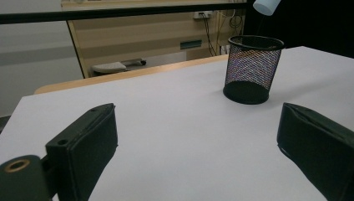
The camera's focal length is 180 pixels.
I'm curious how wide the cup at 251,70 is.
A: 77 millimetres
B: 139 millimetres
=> A
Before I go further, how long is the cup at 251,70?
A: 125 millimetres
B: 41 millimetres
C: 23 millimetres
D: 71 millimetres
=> A
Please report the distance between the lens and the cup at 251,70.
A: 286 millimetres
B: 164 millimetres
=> A
